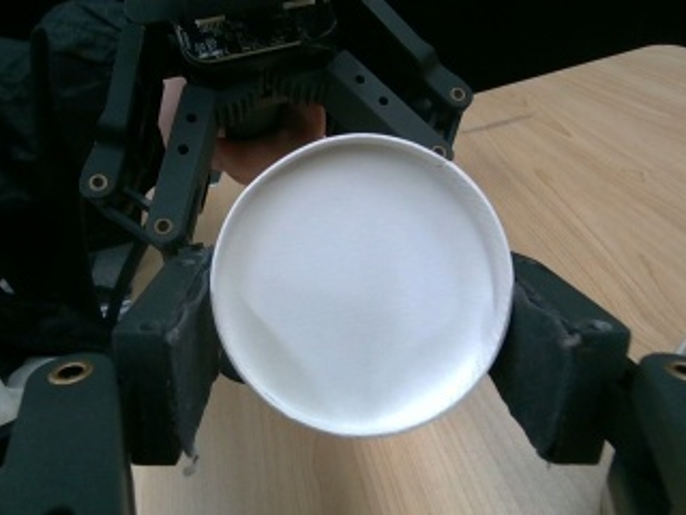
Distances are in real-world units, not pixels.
Please compute the straight-line distance between the spot at pixel <487, 464> and the spot at pixel <560, 314>. A rough figure will do.
Answer: approx. 7 inches
Please compute the straight-line distance between the spot at pixel <262, 116> and the spot at pixel <470, 376>. A rough figure will do.
Answer: approx. 5 inches
Please compute the straight-line distance between the spot at pixel <382, 243> and the spot at pixel <269, 471>. A rough figure will do.
Answer: approx. 8 inches
Please report the distance between the lens and the spot at pixel <382, 243>. A rough figure will do.
Answer: approx. 3 inches
At what distance from the camera does the spot at pixel <9, 140> appear? A rough figure will do.
Answer: approx. 9 inches
which is nearer, the spot at pixel <560, 314> or the spot at pixel <487, 464>
Answer: the spot at pixel <560, 314>
